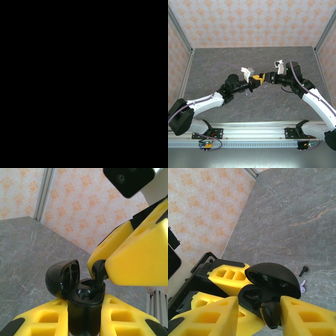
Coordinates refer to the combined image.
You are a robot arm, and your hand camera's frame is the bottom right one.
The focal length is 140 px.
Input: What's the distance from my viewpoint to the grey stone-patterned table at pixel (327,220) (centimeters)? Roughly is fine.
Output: ~37 centimeters.
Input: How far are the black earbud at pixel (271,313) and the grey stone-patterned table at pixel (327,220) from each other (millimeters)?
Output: ~361 millimeters.
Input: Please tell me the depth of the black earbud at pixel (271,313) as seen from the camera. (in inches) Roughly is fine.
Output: ~3 inches.
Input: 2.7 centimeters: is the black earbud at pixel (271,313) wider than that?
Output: No.
